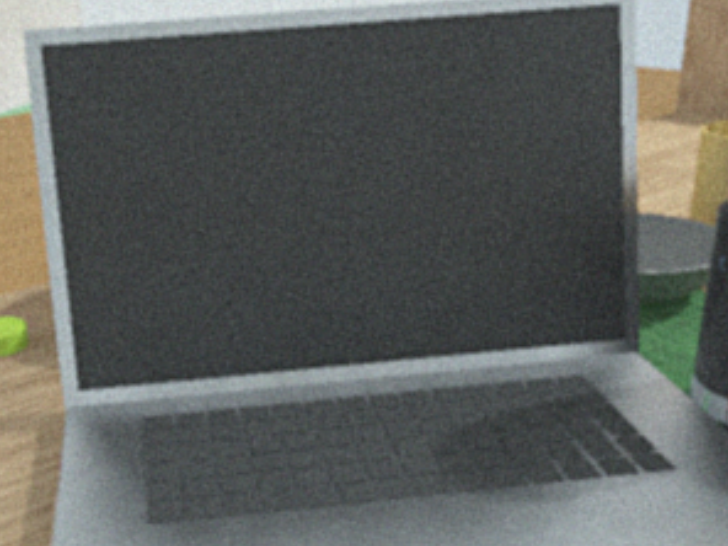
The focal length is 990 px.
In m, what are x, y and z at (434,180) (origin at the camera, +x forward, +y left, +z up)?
(0.611, -0.040, 0.054)

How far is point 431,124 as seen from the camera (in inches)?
23.93

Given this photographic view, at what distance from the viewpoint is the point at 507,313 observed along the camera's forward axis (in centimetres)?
62.7

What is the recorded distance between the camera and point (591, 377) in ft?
2.012

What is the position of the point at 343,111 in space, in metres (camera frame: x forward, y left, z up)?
(0.596, 0.014, 0.094)

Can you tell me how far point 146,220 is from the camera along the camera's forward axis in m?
0.576

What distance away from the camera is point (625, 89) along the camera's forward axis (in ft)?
2.073

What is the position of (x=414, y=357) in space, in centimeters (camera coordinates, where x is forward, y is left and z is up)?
(61.7, -3.0, -5.2)

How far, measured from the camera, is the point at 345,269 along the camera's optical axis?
1.980 feet

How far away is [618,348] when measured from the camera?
644mm

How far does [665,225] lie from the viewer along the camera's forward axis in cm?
82.9

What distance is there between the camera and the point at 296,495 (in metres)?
0.486
